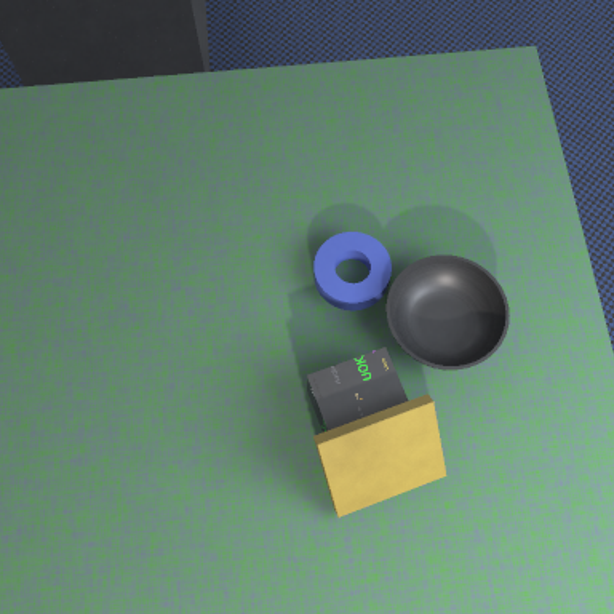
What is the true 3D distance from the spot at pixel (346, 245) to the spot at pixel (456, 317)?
~12cm

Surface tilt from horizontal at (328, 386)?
~0°

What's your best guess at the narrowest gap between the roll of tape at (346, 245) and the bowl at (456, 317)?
~1cm

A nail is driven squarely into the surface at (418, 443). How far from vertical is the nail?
~52°

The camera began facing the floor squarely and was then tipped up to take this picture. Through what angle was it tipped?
~21°

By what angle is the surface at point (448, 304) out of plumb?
~90°

